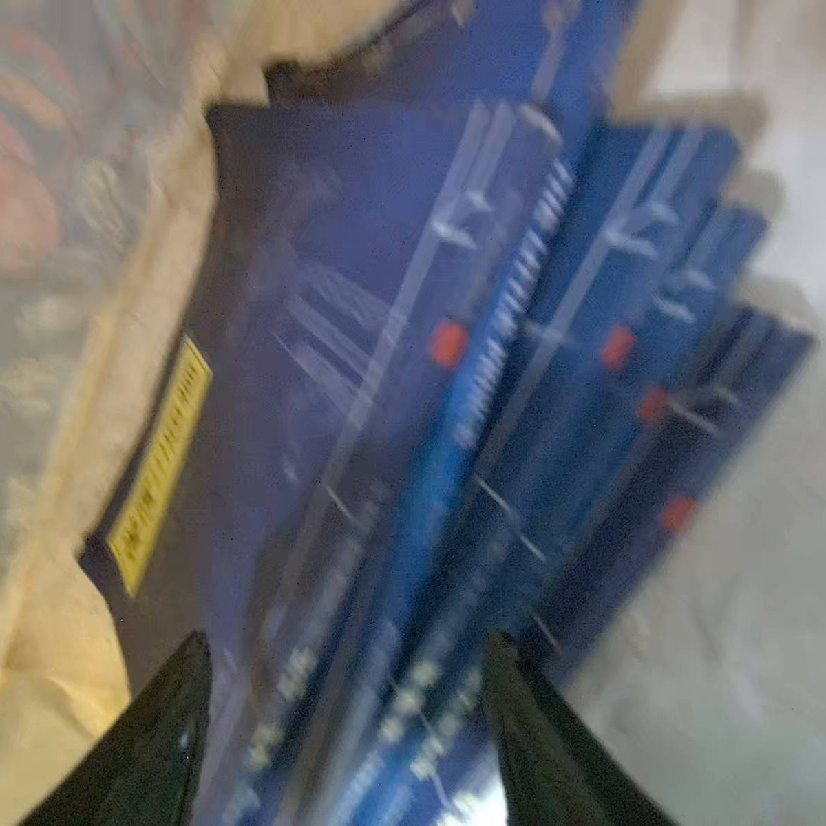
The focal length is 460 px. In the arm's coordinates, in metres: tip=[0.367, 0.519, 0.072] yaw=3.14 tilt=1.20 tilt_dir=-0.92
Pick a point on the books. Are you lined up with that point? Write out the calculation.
Books: at (334, 299)
Spot straight below the gripper: (353, 667)
Gap right in the image ≈ 0.014 m (as if seen from straight overhead; perspective puts the point's pixel left of the landing spot)
Gap up in the image ≈ 0.069 m
Image right, in the arm's axes = (cos(yaw), sin(yaw)) = (cos(3.14), sin(3.14)) = (-1.000, 0.002)
Image up, in the arm's axes = (-sin(yaw), cos(yaw)) = (-0.002, -1.000)
Move = gap right × image right + gap up × image up = 0.014 × (-1.000, 0.002) + 0.069 × (-0.002, -1.000) = (-0.014, -0.069) m
Goal = tip + move = (0.367, 0.519) + (-0.014, -0.069) = (0.353, 0.450) m
Distance to move = √((-0.014)² + (-0.069)²) = 0.070 m
Lined up (within 0.02 m)? 0.070 ≥ 0.02, so no
